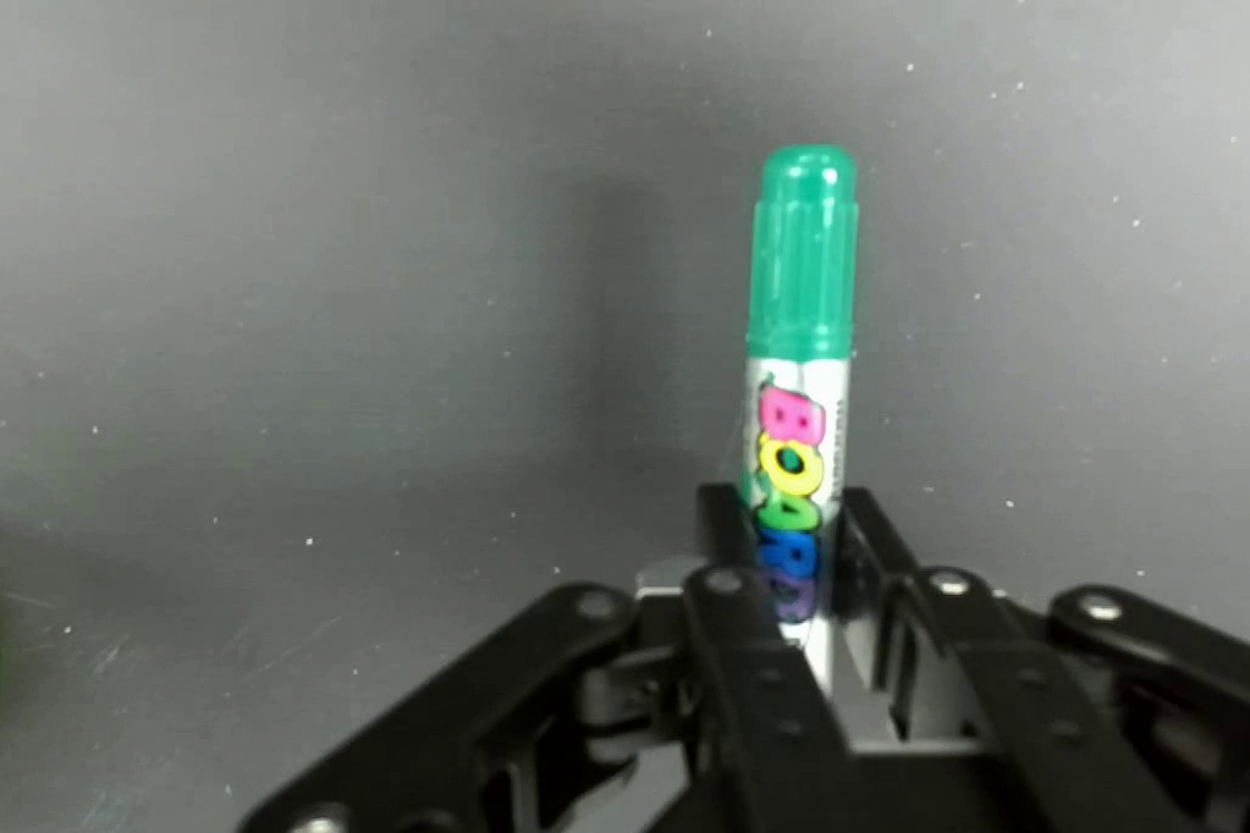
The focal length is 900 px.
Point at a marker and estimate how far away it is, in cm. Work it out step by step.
Location: (805, 211)
Edge pixels: (745, 414), (844, 419)
Size in pixels = √((844 − 745)² + (419 − 414)²) = 99 px
True size ≈ 1.7 cm
Depth = focal length × true size / size in pixels = 900 × 1.7 / 99 = 15.5 cm
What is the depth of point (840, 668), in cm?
22.5
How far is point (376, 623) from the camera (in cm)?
21.8
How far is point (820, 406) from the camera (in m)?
0.152
